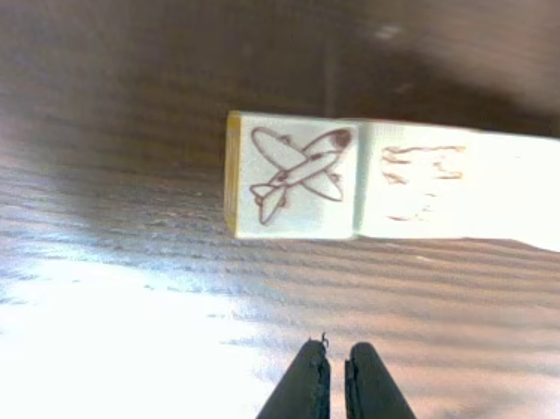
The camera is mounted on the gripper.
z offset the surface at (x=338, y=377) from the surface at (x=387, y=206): 0.035 meters.
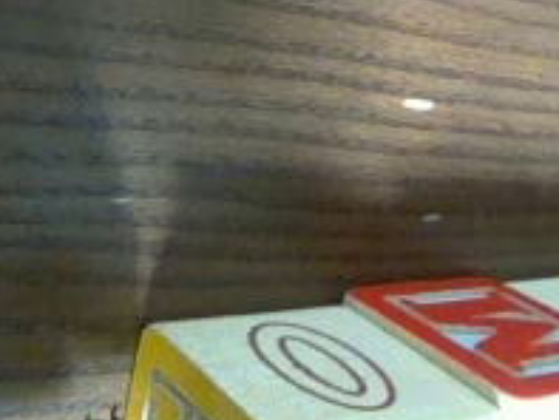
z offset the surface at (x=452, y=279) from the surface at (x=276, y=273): 0.021 meters.
